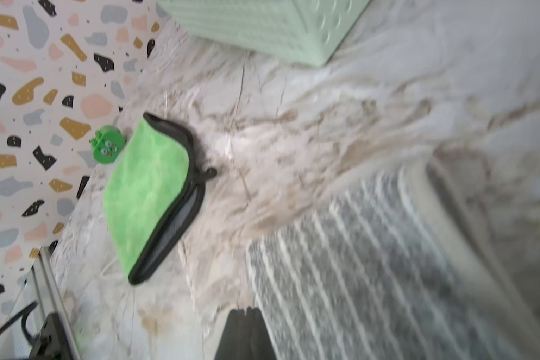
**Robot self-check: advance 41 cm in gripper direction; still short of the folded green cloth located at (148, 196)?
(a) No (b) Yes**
(a) No

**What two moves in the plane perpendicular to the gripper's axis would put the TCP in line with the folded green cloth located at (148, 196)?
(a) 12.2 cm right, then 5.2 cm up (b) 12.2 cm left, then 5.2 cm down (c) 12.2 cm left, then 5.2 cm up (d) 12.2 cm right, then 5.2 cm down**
(b) 12.2 cm left, then 5.2 cm down

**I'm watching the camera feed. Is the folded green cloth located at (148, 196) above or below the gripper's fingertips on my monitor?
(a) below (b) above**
(b) above

